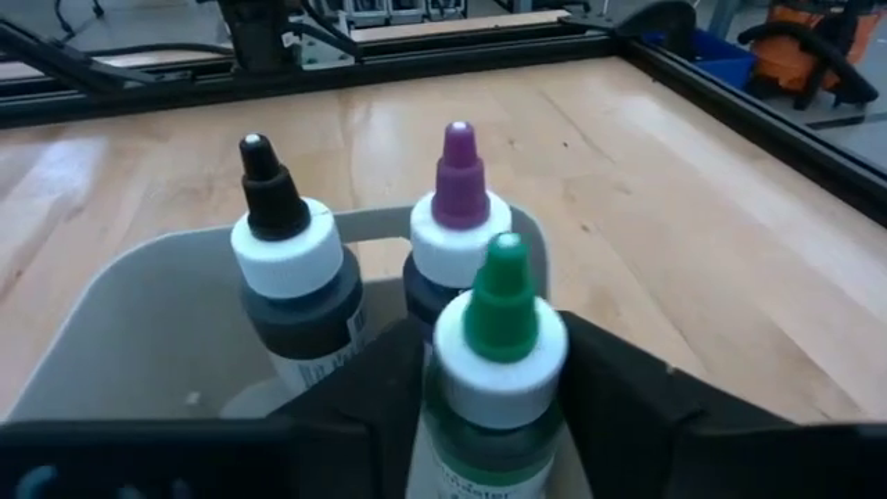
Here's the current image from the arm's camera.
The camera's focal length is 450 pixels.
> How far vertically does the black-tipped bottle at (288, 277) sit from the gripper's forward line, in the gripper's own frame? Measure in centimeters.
0.9cm up.
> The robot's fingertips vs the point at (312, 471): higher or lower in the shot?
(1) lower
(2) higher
(2) higher
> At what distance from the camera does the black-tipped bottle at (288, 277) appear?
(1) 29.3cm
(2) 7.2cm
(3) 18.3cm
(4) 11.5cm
(4) 11.5cm
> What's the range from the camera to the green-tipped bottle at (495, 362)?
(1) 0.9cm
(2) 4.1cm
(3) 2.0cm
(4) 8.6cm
(4) 8.6cm
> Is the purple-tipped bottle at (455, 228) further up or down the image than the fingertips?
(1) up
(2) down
(1) up
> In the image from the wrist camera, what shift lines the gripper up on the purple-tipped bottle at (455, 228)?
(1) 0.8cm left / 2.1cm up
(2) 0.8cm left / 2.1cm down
(1) 0.8cm left / 2.1cm up
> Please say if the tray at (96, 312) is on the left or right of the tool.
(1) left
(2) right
(1) left
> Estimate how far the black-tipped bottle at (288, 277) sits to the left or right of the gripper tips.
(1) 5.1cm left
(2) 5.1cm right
(1) 5.1cm left
